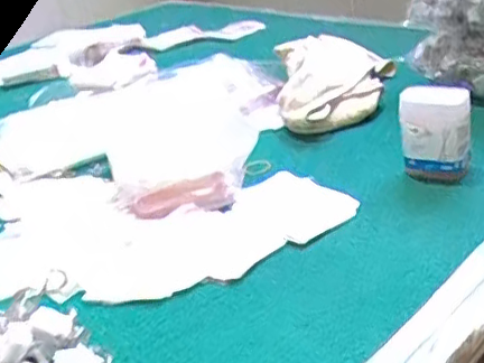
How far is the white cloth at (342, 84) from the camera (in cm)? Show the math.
Opposite edges: (285, 70), (396, 70)
Actual span ≈ 14.3 cm
Span in the image = 396 - 285 = 111 px
Focal length ≈ 660 px
Distance from the camera = focal length × actual span / span in the image = 660 × 14.3 / 111 = 85.0 cm
